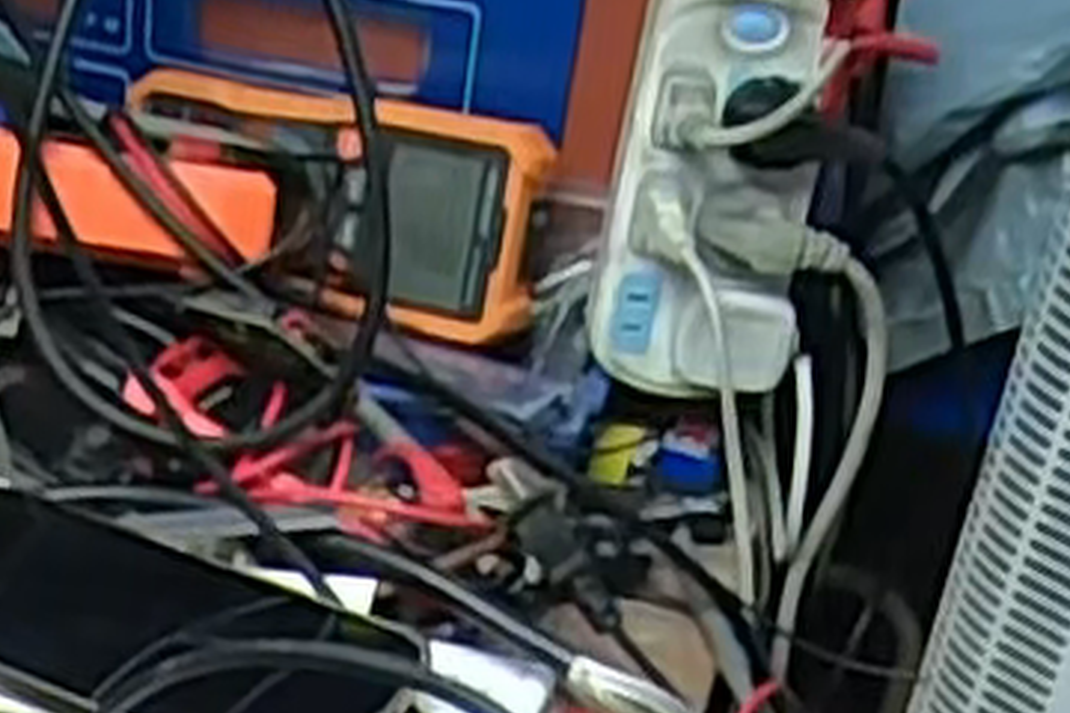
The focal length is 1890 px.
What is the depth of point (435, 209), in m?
0.73
